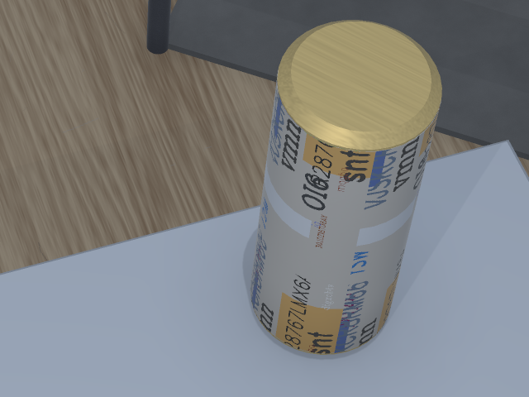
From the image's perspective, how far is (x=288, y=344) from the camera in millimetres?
692

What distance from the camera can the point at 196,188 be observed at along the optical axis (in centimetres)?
157.3

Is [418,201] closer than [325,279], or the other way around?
[325,279]

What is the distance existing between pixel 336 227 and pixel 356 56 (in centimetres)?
5.9

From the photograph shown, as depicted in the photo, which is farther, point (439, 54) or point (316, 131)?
point (439, 54)

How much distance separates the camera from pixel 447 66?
65.32 inches

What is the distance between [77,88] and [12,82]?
0.182 ft

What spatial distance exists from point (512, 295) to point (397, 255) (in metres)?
0.079

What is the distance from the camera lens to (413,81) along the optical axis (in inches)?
23.70

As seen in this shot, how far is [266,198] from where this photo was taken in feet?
2.118

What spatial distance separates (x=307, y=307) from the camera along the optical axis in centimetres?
66.8

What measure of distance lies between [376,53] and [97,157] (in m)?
0.992

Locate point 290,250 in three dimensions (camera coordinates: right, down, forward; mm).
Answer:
(9, 18, 646)

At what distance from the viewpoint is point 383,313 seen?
0.689 meters

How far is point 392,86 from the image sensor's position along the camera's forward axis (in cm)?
60.0

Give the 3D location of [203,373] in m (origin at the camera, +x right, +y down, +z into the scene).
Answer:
(-0.022, 0.064, 0.689)

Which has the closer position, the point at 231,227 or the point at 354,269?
the point at 354,269
